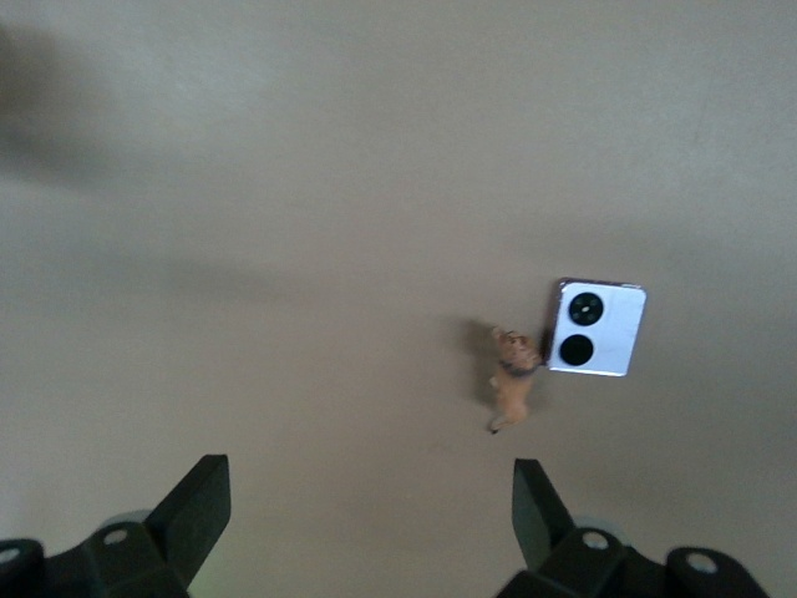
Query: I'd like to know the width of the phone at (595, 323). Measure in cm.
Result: Approx. 7.8 centimetres.
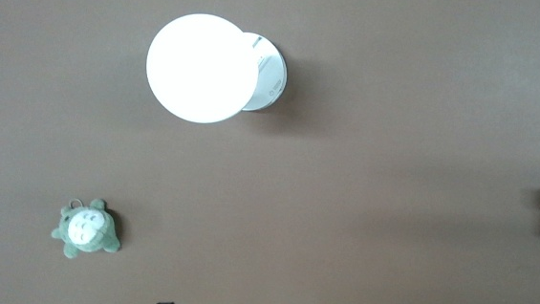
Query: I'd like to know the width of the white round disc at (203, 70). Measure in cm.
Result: Approx. 11.6 centimetres.
